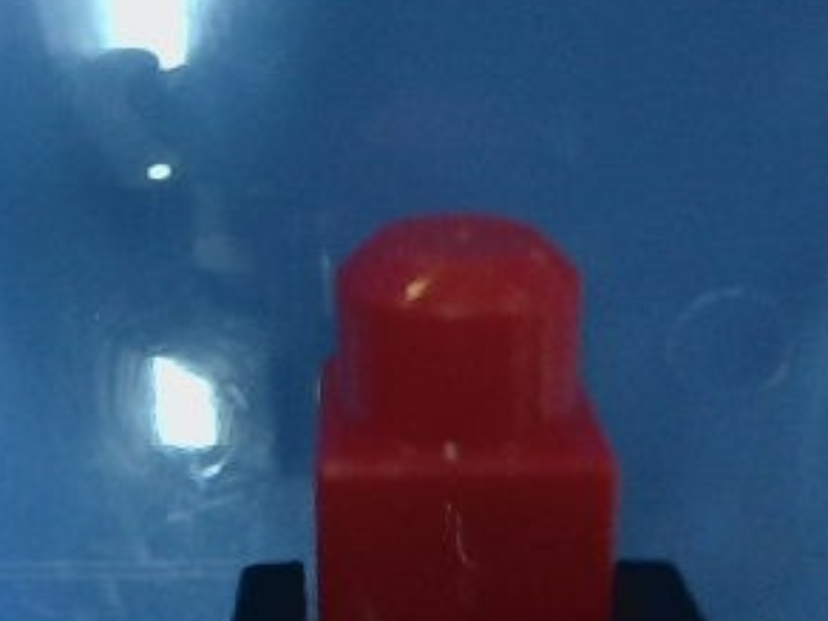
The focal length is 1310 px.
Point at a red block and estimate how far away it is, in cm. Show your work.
Location: (466, 463)
Edges: (319, 490), (616, 490)
Span in the image = 616 - 319 = 297 px
Actual span: about 3.1 cm
Depth = focal length * actual span / span in the image = 1310 * 3.1 / 297 = 13.7 cm
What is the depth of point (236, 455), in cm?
17.3
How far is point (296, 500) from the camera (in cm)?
17.6
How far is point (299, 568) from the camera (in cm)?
15.3
